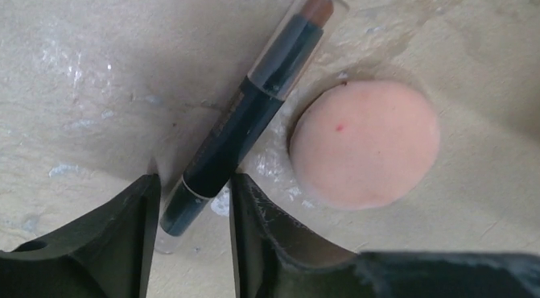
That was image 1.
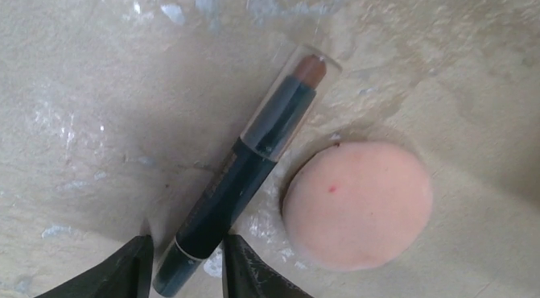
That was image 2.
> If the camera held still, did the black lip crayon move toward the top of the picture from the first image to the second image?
no
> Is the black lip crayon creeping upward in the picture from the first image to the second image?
no
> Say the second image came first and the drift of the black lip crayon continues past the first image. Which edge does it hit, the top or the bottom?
the top
